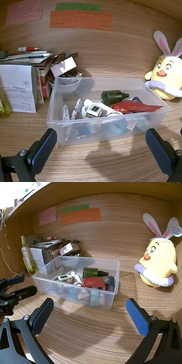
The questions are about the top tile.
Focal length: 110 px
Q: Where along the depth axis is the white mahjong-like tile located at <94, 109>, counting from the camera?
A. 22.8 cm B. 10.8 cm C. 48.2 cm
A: A
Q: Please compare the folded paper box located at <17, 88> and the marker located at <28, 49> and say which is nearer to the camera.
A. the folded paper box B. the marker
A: A
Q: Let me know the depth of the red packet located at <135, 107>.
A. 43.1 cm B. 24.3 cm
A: B
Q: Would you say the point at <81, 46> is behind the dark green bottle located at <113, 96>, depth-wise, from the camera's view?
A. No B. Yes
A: B
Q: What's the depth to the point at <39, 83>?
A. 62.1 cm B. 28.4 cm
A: B
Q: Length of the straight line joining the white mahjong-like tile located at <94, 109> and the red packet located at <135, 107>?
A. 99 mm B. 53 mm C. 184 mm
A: A
